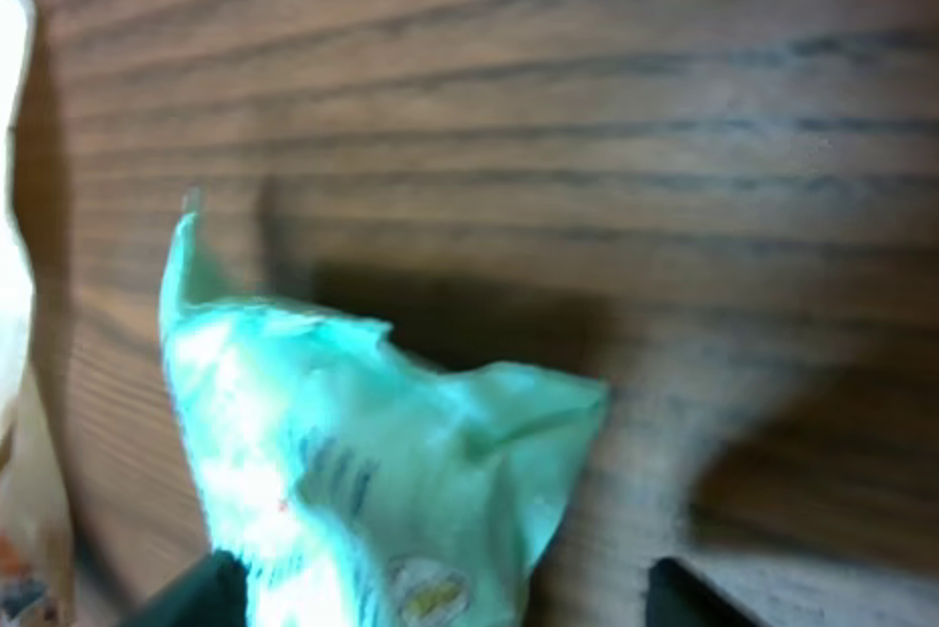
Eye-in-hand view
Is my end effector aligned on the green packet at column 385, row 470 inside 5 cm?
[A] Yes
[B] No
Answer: [A] Yes
